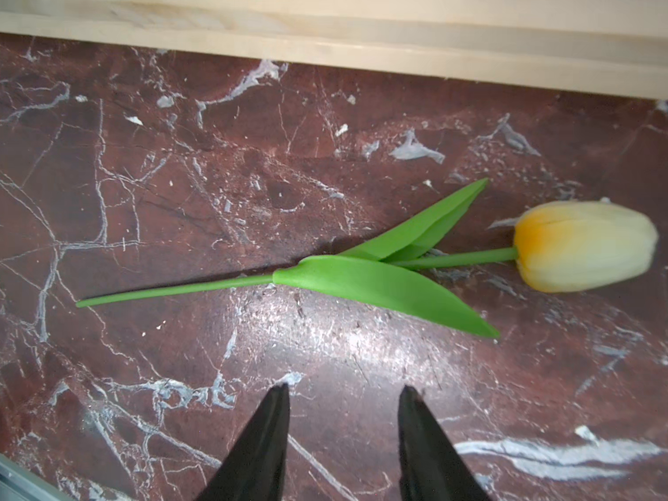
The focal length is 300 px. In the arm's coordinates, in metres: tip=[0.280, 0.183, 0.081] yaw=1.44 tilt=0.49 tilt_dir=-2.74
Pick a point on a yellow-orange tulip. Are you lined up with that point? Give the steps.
Yellow-orange tulip: at (358, 279)
Going straight down, the gripper lands at: (374, 325)
Error right in the picture ≈ -0.006 m
Error up in the picture ≈ 0.026 m
Picture right, in the arm's axes = (cos(yaw), sin(yaw)) = (cos(1.44), sin(1.44)) = (0.130, 0.991)
Picture up, in the arm's axes = (-sin(yaw), cos(yaw)) = (-0.991, 0.130)
Move = error right × picture right + error up × picture up = -0.006 × (0.130, 0.991) + 0.026 × (-0.991, 0.130) = (-0.027, -0.003) m
Target = tip + move = (0.280, 0.183) + (-0.027, -0.003) = (0.253, 0.180) m
Length of the move = √((-0.027)² + (-0.003)²) = 0.027 m
Lined up (within 0.02 m)? 0.027 ≥ 0.02, so no
